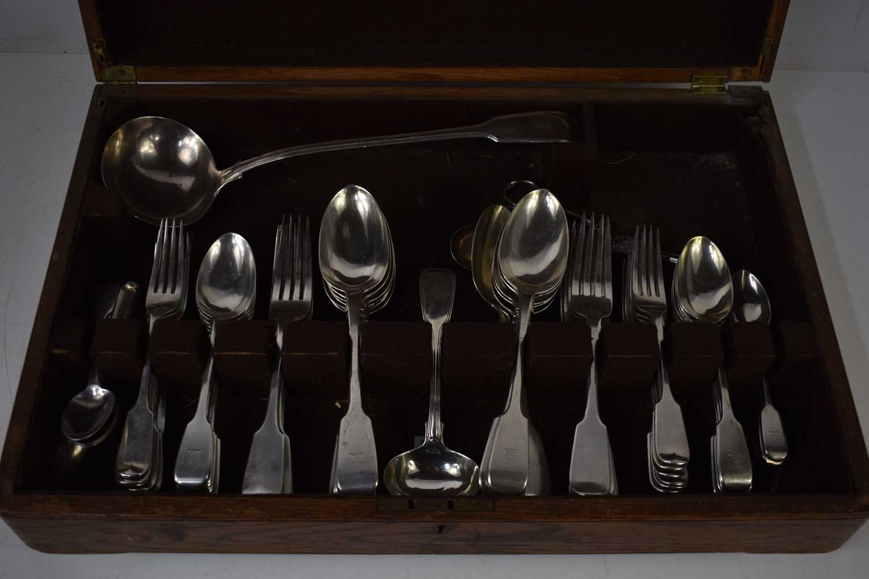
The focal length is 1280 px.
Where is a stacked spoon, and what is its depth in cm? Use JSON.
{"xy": [358, 297], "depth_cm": 82.0}
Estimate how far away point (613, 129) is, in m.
0.920
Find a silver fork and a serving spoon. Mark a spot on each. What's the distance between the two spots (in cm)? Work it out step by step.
Silver fork: at (281, 311), depth ≈ 81.8 cm
Serving spoon: at (196, 177), depth ≈ 88.9 cm
Difference across the image ≈ 11.4 cm
Depth difference = 88.9 - 81.8 = 7.1 cm
Straight-line distance = √(difference across the image² + depth difference²) = √(11.4² + 7.1²) = 13.4 cm
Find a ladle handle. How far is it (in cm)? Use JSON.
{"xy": [484, 130], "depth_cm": 90.4}
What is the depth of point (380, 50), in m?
0.920
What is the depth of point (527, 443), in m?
0.760
